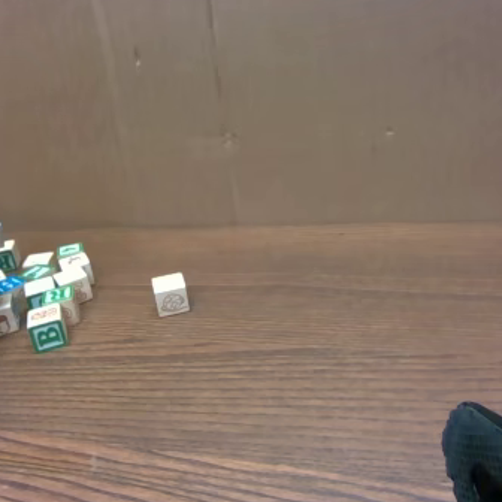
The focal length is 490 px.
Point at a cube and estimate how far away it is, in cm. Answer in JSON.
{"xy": [169, 292], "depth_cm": 46.1}
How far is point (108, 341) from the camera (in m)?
0.446
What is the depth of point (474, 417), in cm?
8.6
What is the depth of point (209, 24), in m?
0.554
